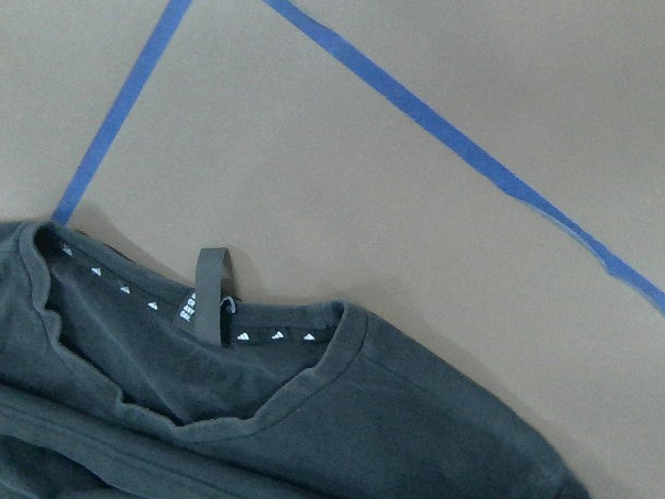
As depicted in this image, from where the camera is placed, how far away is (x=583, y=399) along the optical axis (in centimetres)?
27.4

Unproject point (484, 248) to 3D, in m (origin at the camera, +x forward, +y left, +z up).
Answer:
(0.264, -0.079, 0.000)

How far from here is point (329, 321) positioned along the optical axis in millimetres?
276

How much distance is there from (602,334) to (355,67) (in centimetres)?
18.7

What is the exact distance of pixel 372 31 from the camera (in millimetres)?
249

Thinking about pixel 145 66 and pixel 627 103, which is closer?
pixel 627 103

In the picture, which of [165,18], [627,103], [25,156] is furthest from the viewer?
[25,156]

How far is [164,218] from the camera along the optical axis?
0.289 m

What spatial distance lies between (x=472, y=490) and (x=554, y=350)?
0.290 feet

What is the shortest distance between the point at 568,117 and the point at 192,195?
7.80 inches

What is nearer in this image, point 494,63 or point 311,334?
point 494,63

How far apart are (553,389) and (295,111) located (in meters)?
0.203

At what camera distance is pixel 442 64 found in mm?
247

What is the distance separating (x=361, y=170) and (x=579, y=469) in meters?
0.206

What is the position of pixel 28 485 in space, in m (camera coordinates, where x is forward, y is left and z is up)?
(0.296, 0.178, -0.138)

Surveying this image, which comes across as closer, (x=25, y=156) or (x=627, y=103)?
(x=627, y=103)

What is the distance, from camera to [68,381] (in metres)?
0.306

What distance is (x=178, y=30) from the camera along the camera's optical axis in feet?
0.870

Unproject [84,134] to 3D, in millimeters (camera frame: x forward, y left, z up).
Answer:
(286, 140, 65)

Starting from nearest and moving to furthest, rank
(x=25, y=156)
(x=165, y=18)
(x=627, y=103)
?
(x=627, y=103) < (x=165, y=18) < (x=25, y=156)

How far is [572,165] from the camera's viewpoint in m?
0.247

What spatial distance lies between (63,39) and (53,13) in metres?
0.014

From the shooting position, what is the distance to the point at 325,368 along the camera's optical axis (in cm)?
27.4
